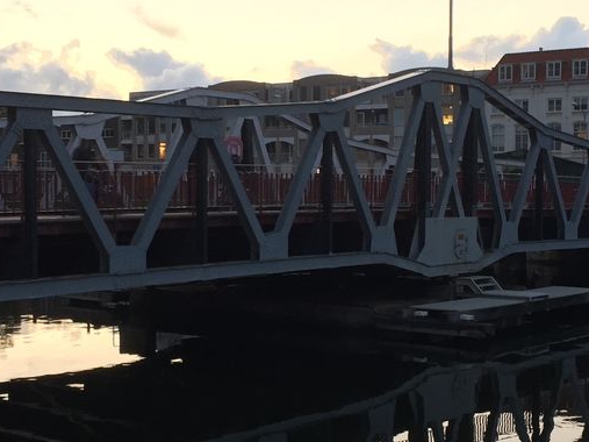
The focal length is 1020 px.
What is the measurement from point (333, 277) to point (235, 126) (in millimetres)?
6800

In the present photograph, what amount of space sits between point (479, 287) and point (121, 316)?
45.8 ft

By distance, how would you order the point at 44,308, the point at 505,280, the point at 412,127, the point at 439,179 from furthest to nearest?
the point at 505,280, the point at 44,308, the point at 439,179, the point at 412,127

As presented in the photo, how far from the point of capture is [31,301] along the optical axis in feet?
160

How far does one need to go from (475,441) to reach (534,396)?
17.0 ft

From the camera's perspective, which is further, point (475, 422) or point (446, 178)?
point (446, 178)

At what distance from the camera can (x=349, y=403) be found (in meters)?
25.5

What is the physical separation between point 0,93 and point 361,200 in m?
12.6

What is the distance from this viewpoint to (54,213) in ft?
79.9

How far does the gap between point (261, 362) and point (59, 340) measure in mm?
8229

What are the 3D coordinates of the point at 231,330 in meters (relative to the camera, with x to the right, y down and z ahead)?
(-2.26, 3.98, 37.27)

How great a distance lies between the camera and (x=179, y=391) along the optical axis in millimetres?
26937

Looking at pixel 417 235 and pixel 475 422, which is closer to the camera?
pixel 475 422

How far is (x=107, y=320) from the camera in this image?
4023 centimetres

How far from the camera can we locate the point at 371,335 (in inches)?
1365

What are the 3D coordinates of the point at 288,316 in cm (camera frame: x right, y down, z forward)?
(-20, 341, 3651)

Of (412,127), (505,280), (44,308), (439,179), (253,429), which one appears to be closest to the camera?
(253,429)

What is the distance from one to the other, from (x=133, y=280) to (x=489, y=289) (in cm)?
1875

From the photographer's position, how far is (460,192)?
132ft

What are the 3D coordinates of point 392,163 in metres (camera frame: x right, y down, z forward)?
(5.05, -2.97, 52.73)

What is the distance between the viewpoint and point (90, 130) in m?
38.4

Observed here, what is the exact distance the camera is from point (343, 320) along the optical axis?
35.0m

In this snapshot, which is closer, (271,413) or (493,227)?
(271,413)
